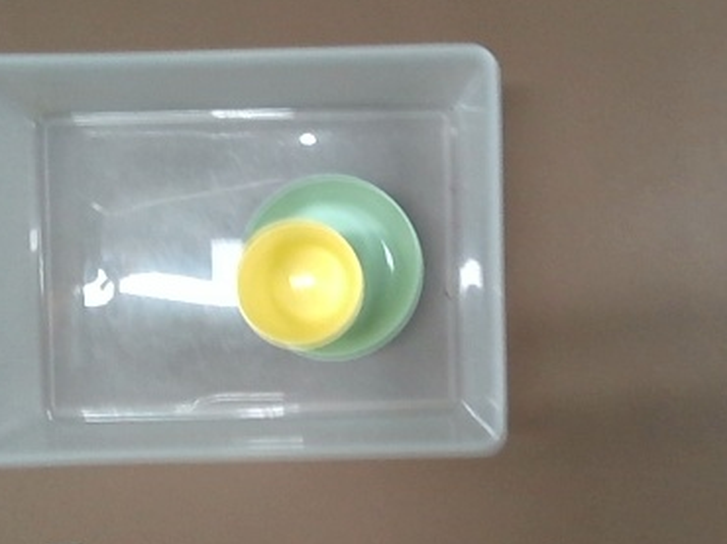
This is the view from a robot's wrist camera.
<question>Would the gripper need to open less wide for the cup than for the box near (0, 262)? Format: JSON</question>
<answer>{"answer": "yes"}</answer>
<question>If this photo were printed as a transparency, would the box near (0, 262) appear on the right or left when viewed face-down? Format: JSON</question>
<answer>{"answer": "right"}</answer>
<question>Would the box near (0, 262) fit inside a box that only just holds the cup? Format: JSON</question>
<answer>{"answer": "no"}</answer>
